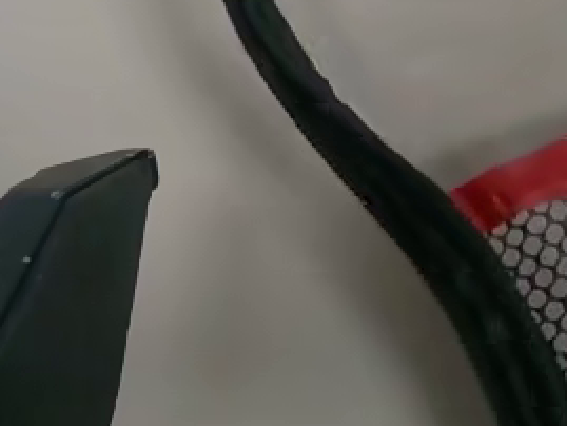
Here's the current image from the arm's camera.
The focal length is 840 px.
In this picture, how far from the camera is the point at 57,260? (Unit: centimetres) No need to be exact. 7 centimetres
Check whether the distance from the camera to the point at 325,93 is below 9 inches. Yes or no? yes
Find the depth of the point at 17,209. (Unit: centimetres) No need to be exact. 8 centimetres
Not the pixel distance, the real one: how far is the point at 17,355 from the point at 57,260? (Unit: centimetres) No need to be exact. 1 centimetre
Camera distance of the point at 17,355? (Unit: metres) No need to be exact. 0.07 metres
